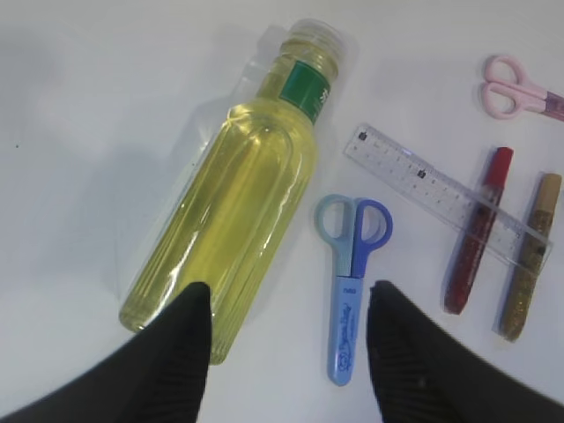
Operator: Which is at a greater distance from the camera, point <307, 337> or point <175, 304>? Tell me briefly.
Robot: Point <307, 337>.
Operator: Which is at a greater distance from the camera, point <341, 124> or point <119, 234>? Tell me briefly.
Robot: Point <341, 124>.
Operator: Which is at a greater distance from the camera, point <16, 174> or point <166, 266>? Tell me briefly.
Robot: Point <16, 174>.
